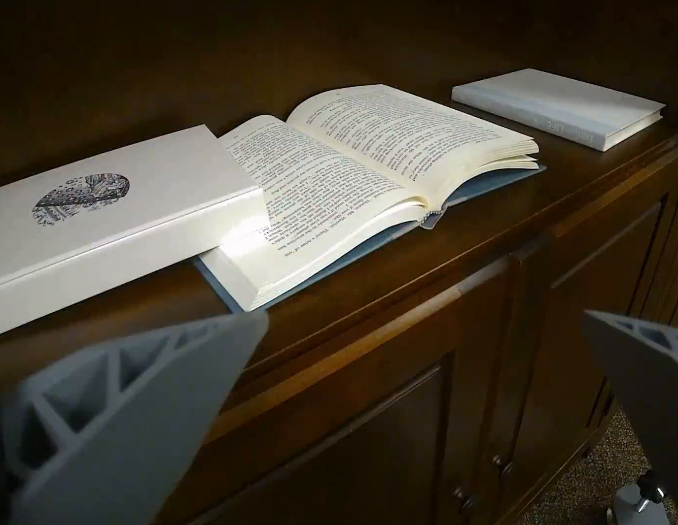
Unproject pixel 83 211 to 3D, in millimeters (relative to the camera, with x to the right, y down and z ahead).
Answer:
(-186, -34, 353)

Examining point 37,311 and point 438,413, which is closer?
point 37,311

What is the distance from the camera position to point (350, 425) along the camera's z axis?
13.57 inches

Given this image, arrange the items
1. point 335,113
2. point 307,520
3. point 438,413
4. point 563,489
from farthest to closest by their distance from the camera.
point 563,489 → point 335,113 → point 438,413 → point 307,520

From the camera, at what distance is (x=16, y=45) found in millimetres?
366

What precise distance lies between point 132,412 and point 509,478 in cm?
70.4

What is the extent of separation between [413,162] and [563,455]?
0.700 metres

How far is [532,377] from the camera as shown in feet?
1.725

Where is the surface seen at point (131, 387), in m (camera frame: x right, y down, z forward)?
(-0.033, 0.020, 0.081)

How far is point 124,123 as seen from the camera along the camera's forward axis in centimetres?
44.9

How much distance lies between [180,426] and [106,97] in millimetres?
423

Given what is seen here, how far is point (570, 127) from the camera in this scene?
0.519 m

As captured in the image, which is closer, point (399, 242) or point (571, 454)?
point (399, 242)

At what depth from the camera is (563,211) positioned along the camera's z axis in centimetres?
42.1

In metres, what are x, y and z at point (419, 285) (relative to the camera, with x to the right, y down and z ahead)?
(0.056, 0.019, 0.342)

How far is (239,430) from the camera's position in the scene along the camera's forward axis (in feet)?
0.902

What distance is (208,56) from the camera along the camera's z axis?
45.9 cm

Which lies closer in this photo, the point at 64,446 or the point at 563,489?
the point at 64,446

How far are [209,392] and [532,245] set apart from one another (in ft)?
1.136

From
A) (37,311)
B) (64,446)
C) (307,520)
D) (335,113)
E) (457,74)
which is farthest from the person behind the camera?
(457,74)

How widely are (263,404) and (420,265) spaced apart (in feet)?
0.478

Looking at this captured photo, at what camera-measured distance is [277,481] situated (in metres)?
0.322

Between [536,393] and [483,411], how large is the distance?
0.392ft
